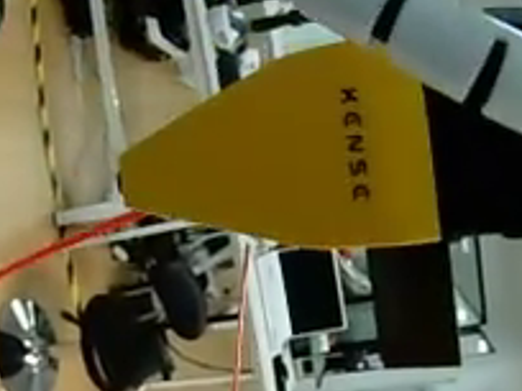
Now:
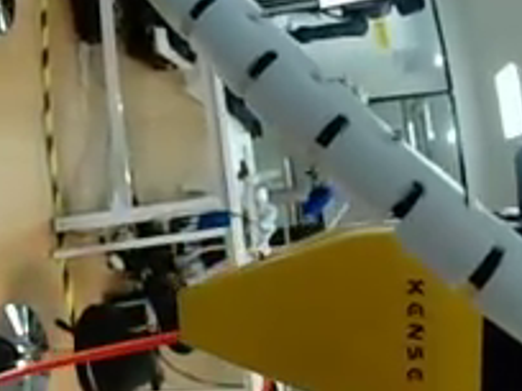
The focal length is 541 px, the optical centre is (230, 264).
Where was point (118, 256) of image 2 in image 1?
[122, 247]
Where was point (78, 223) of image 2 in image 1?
[79, 216]
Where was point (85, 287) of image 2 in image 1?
[90, 278]
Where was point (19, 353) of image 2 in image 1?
[26, 348]
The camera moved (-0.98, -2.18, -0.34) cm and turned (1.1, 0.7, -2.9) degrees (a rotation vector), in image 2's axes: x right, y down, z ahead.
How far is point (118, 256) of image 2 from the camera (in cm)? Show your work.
Same point in image 1: (122, 247)
Lens distortion: small
Corrected for the turn = (122, 247) rotated by (-1.1, -0.7, 2.9) degrees = (116, 252)
Shift in y = 252 - 256 = -4 px, too small to triangulate
Depth by eye: about 252.5 cm
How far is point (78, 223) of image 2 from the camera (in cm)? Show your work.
Same point in image 1: (79, 216)
Lens distortion: too large to triangulate
Depth by eye: about 202.2 cm
